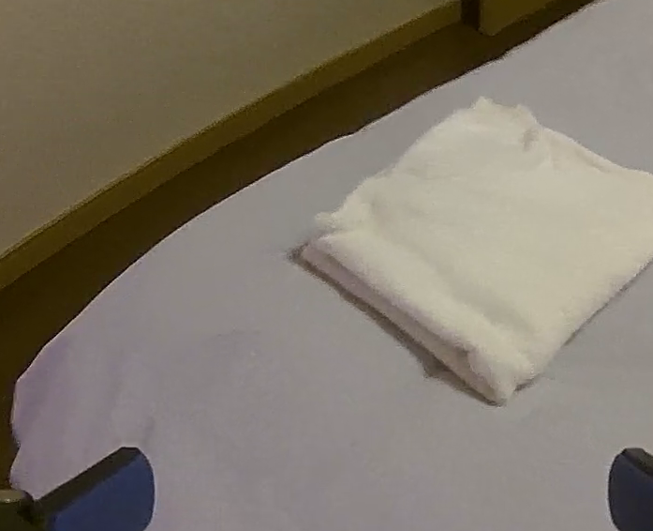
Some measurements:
Point to a folded white garment.
<504, 247>
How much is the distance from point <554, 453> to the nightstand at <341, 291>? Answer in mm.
not in view
